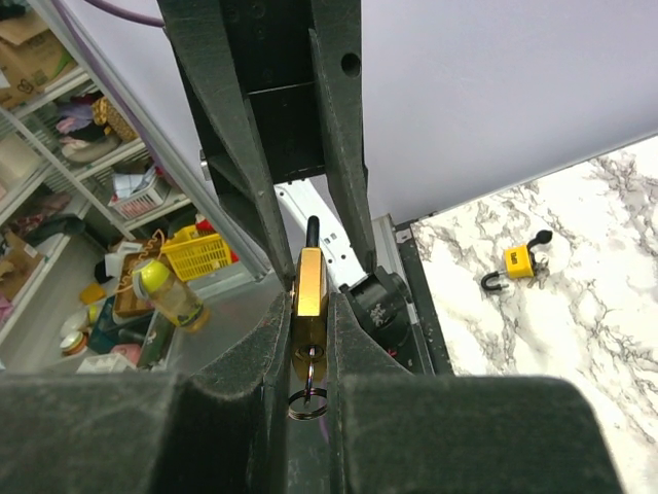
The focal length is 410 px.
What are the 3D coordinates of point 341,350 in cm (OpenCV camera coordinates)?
(0.2, 2.3, 9.2)

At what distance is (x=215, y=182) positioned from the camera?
201mm

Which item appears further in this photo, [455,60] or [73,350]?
[73,350]

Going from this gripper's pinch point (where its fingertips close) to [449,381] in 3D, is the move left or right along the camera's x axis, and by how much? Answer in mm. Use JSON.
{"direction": "right", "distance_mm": 16}

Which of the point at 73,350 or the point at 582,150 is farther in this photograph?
the point at 73,350

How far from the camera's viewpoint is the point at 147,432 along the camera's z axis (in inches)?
1.26

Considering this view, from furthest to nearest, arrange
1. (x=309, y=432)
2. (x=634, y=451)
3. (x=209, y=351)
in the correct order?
1. (x=209, y=351)
2. (x=309, y=432)
3. (x=634, y=451)

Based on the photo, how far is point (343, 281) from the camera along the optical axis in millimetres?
525

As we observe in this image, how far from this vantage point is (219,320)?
83.0cm

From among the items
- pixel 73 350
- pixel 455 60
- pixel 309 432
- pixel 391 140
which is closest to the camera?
pixel 309 432

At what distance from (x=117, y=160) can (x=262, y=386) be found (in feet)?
7.88

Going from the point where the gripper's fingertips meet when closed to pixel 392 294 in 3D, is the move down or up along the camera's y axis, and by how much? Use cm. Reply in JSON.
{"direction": "down", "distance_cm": 4.0}

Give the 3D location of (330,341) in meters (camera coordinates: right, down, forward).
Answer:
(0.000, 0.024, 0.107)

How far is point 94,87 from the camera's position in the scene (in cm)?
202.9

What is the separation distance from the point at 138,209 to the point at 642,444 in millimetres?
2418

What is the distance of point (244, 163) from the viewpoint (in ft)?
0.50

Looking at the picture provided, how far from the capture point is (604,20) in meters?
0.61

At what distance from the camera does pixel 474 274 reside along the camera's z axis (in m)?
0.65

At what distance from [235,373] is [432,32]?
2.170ft

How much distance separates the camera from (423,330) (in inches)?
24.17

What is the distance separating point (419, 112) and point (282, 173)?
0.55 metres

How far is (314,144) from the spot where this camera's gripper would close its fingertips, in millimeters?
90

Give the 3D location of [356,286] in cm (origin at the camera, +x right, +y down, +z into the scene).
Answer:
(3.2, 4.9, 53.0)

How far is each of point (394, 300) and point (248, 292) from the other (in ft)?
1.36

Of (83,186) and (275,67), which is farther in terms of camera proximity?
(83,186)

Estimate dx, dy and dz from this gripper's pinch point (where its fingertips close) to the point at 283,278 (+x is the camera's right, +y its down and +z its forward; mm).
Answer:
(-13, -8, 6)

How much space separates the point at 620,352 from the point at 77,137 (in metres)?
2.42
